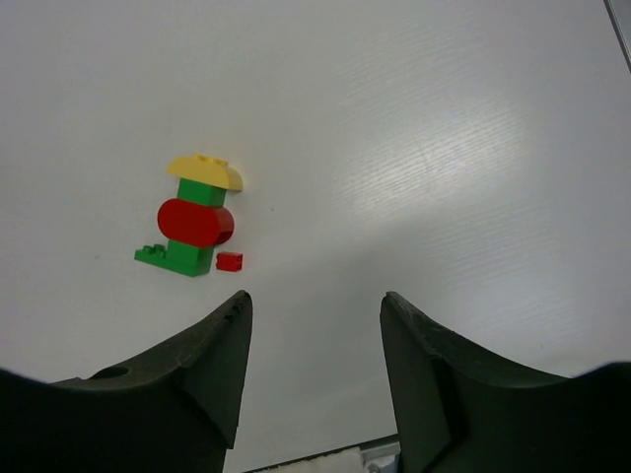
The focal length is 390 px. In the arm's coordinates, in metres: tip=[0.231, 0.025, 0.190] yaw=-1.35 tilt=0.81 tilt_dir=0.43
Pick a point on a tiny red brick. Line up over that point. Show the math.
Tiny red brick: at (229, 261)
Going straight down, the gripper lands at: (365, 253)
Gap right in the picture: about -0.123 m
Gap up in the picture: about -0.008 m
Picture right, in the arm's axes = (cos(yaw), sin(yaw)) = (cos(-1.35), sin(-1.35)) = (0.219, -0.976)
Picture up, in the arm's axes = (-sin(yaw), cos(yaw)) = (0.976, 0.219)
Move = gap right * picture right + gap up * picture up = -0.123 * (0.219, -0.976) + (-0.008) * (0.976, 0.219) = (-0.035, 0.118) m
New position = tip + move = (0.231, 0.025) + (-0.035, 0.118) = (0.196, 0.143) m
Distance to move = sqrt((-0.035)^2 + 0.118^2) = 0.123 m
Lined up to begin with (within 0.02 m)? 0.123 >= 0.02, so no
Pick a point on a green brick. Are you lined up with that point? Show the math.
Green brick: at (191, 191)
Going straight down, the gripper lands at: (365, 253)
Gap right in the picture: about -0.148 m
Gap up in the picture: about 0.055 m
Picture right, in the arm's axes = (cos(yaw), sin(yaw)) = (cos(-1.35), sin(-1.35)) = (0.219, -0.976)
Picture up, in the arm's axes = (-sin(yaw), cos(yaw)) = (0.976, 0.219)
Move = gap right * picture right + gap up * picture up = -0.148 * (0.219, -0.976) + 0.055 * (0.976, 0.219) = (0.021, 0.156) m
New position = tip + move = (0.231, 0.025) + (0.021, 0.156) = (0.252, 0.181) m
Distance to move = sqrt(0.021^2 + 0.156^2) = 0.157 m
Lined up (within 0.02 m)? 0.157 >= 0.02, so no
